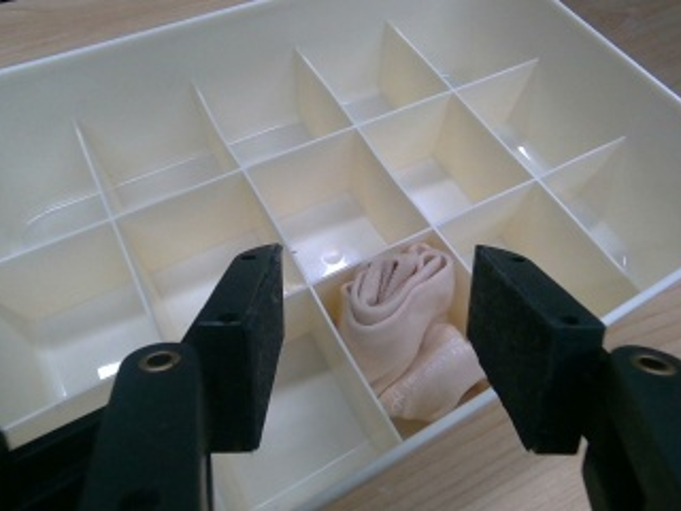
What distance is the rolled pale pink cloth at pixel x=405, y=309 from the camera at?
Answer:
16.4 cm
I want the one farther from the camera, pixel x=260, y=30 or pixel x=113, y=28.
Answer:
pixel x=113, y=28
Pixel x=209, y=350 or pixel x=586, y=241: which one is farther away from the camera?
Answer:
pixel x=586, y=241
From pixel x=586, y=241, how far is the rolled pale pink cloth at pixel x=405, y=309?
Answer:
9.0 cm
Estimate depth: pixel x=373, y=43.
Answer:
26.6 cm
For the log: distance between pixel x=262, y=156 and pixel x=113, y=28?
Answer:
15.6 cm
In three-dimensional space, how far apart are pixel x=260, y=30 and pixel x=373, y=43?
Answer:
7.2 cm
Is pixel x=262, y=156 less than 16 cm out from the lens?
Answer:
no
